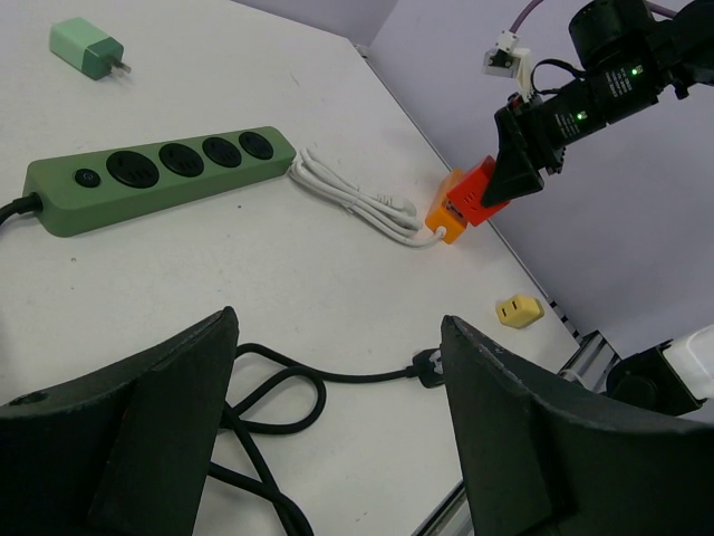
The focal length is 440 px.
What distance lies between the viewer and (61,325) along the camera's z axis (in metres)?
0.266

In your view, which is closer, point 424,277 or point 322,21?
point 424,277

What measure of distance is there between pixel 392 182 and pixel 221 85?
9.95 inches

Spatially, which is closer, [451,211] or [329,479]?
[329,479]

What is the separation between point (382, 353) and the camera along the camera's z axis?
413 mm

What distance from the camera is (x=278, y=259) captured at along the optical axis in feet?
1.324

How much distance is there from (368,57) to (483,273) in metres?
0.546

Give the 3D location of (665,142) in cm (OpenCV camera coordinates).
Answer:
(44.5, -18.4, 61.9)

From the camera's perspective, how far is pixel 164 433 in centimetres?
9.3

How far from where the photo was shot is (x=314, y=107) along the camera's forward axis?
0.610 m

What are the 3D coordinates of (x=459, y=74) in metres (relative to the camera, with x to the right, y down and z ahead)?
(0.190, -0.359, 0.795)

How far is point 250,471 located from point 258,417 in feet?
0.120

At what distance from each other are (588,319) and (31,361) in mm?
759

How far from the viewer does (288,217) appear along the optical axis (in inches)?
17.55

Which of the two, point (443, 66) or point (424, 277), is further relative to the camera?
point (443, 66)

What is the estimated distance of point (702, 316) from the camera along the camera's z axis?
0.632m

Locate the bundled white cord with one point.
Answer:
(353, 195)

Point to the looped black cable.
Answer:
(279,395)

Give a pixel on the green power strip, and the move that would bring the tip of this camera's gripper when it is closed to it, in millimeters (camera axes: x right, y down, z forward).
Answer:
[156, 172], offset (-150, -95, 191)

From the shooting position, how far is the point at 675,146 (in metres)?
0.613
